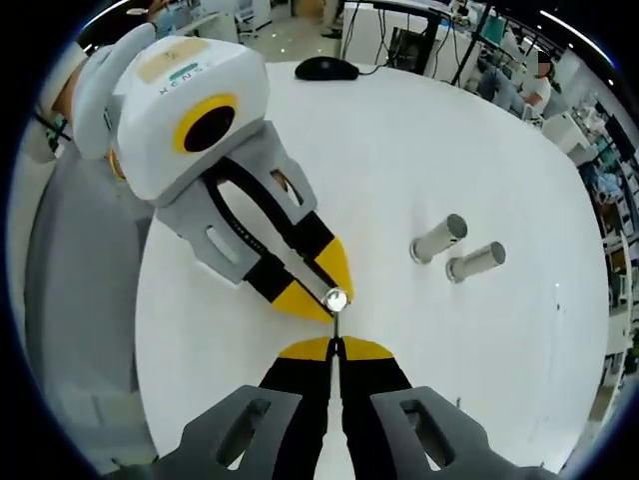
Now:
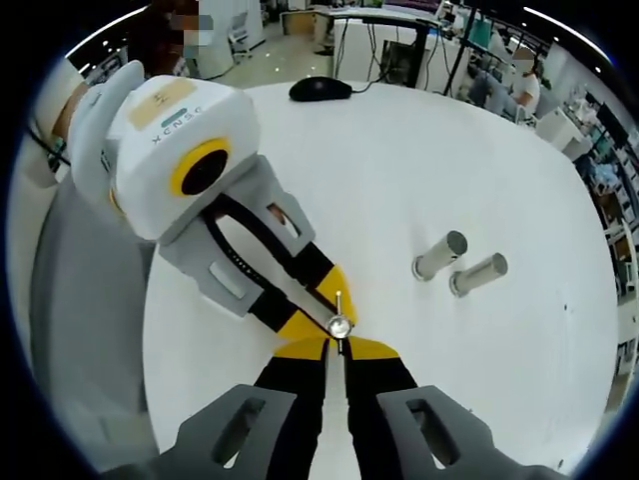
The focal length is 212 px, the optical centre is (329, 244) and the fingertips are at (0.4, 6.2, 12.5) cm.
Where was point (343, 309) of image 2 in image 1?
[341, 283]
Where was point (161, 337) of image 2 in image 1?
[155, 307]
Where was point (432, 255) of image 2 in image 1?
[431, 238]
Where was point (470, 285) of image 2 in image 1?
[467, 272]
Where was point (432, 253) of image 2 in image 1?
[431, 236]
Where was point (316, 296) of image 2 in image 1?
[313, 268]
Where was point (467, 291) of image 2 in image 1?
[463, 278]
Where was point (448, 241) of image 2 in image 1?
[448, 224]
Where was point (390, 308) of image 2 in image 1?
[386, 289]
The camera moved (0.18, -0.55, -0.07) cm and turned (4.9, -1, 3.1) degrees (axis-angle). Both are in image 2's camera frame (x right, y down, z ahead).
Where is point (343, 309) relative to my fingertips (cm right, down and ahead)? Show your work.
Same point in image 1: (341, 283)
Lens distortion: small
With the camera's turn undone = (341, 283) rotated by (-4.9, 1, -3.1) degrees = (348, 301)
Shift in y = 301 - 309 = -8 px, too small to triangulate
Depth: about 13.6 cm
Right of the camera = (x - centre x) * depth / focal length = (343 - 329) * 13.6 / 212 = 0.9 cm
Down from the camera = (y - centre y) * depth / focal length = (309 - 244) * 13.6 / 212 = 4.2 cm
Offset = (right, down, depth) - fingertips = (0.9, 4.2, 13.6) - (0.4, 6.2, 12.5) = (0.5, -2.0, 1.1) cm
Between the fingers? no
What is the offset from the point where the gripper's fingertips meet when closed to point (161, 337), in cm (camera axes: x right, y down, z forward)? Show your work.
Same point in image 1: (155, 307)
Lens distortion: too large to triangulate
Depth: about 15.5 cm
Right of the camera: about -17.9 cm
Down from the camera: about 9.8 cm
Offset = (right, down, depth) - fingertips = (-17.9, 9.8, 15.5) - (0.4, 6.2, 12.5) = (-18.3, 3.6, 3.0) cm
Between the fingers? no
